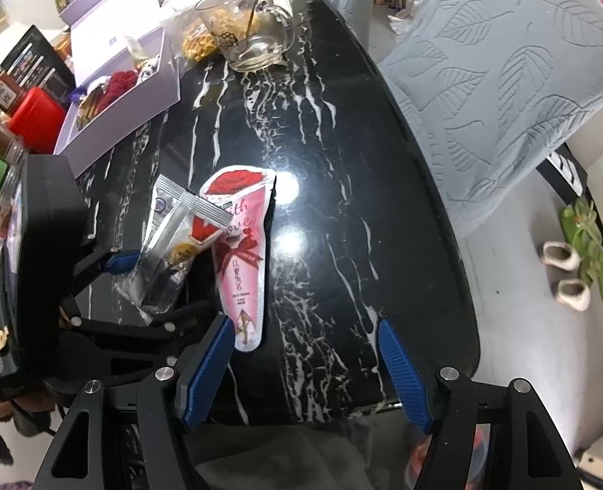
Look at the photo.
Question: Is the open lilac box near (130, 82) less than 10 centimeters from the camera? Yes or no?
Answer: no

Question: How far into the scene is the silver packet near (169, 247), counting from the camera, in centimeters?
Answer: about 17.2 centimeters

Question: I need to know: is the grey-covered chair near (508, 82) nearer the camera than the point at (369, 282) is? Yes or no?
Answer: no

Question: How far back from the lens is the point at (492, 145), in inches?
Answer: about 11.9 inches

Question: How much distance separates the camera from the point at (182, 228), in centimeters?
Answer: about 17.2 centimeters

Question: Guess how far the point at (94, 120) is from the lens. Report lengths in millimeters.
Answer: about 248 millimeters

